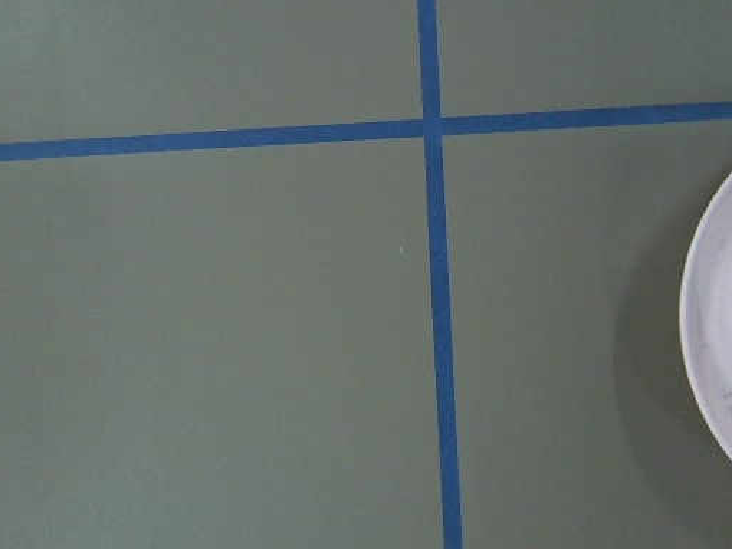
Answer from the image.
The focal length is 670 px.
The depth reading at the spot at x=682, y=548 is 36.6cm.
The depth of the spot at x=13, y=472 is 38.1cm.
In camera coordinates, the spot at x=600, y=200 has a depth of 36.6cm.
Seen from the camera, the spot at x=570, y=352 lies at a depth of 36.7cm.
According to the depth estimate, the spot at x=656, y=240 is 36.6cm from the camera.
